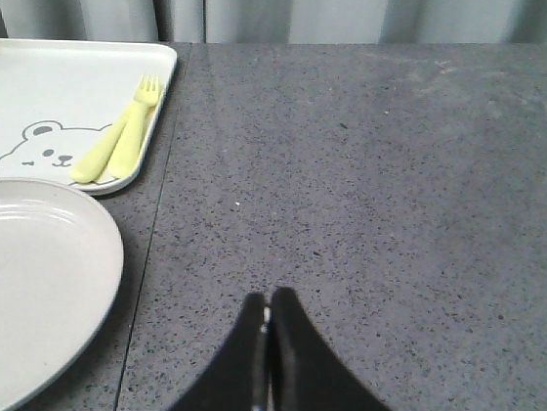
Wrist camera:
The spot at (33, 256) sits 34.9 centimeters from the camera.
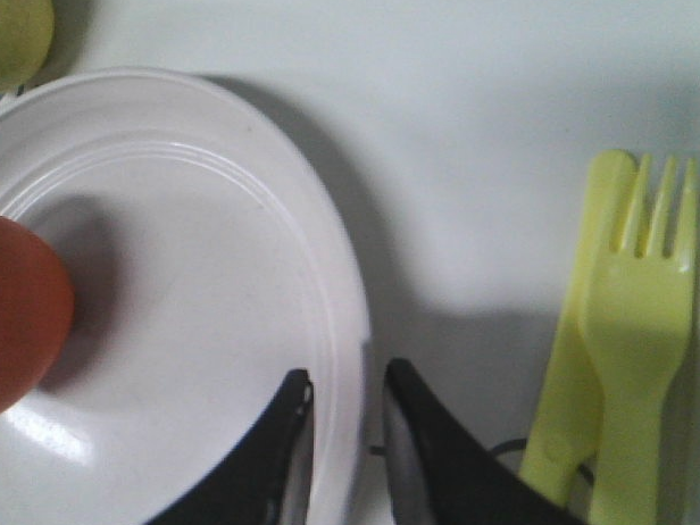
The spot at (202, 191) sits 19.7 centimeters from the camera.
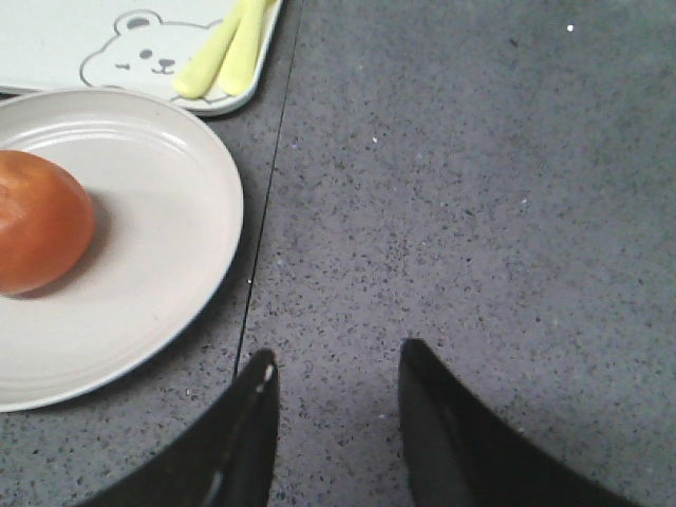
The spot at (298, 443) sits 24.7 centimeters from the camera.
